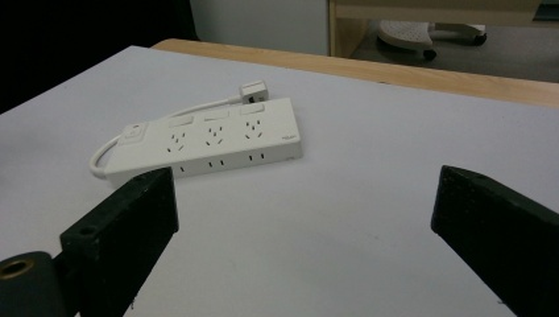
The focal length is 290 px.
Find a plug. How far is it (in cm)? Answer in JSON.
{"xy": [253, 90], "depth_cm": 36.6}
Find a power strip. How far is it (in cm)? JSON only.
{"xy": [237, 136], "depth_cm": 31.2}
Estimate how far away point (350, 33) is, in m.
1.65
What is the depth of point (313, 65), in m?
0.51
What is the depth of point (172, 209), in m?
0.09
